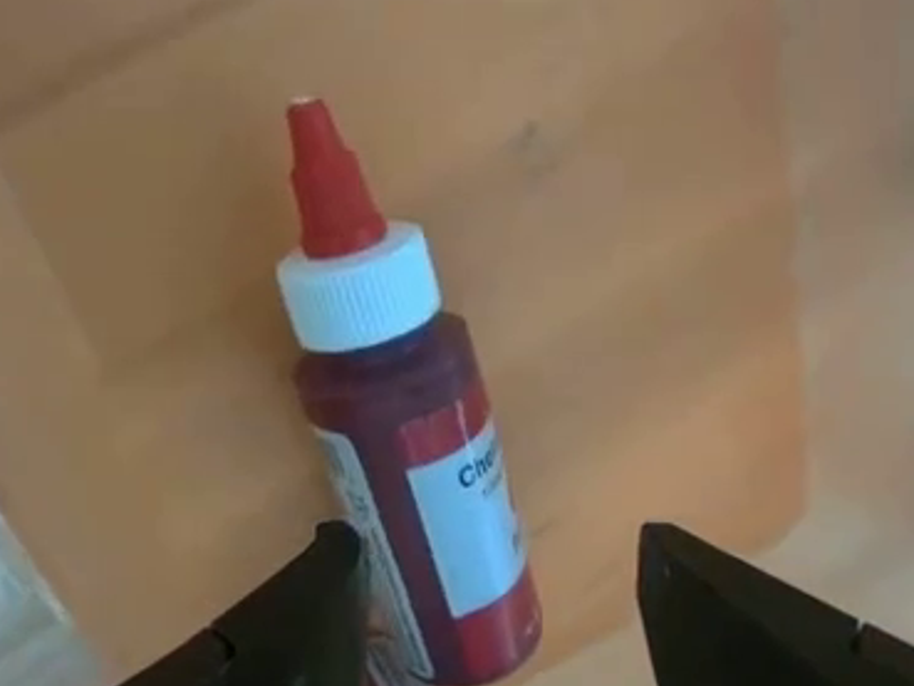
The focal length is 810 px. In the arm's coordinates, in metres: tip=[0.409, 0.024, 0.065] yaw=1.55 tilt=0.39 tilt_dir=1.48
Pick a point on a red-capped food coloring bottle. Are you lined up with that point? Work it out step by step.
Red-capped food coloring bottle: pixel (387, 367)
Where the gripper would land: (402, 436)
Offset right in the picture ≈ -0.001 m
Offset up in the picture ≈ 0.012 m
Picture right, in the arm's axes = (cos(yaw), sin(yaw)) = (cos(1.55), sin(1.55)) = (0.021, 1.000)
Picture up, in the arm's axes = (-sin(yaw), cos(yaw)) = (-1.000, 0.021)
Move = offset right × picture right + offset up × picture up = -0.001 × (0.021, 1.000) + 0.012 × (-1.000, 0.021) = (-0.012, -0.001) m
New position = tip + move = (0.409, 0.024) + (-0.012, -0.001) = (0.397, 0.023) m
Length of the move = √((-0.012)² + (-0.001)²) = 0.012 m
Lined up (within 0.02 m)? 0.012 < 0.02, so yes
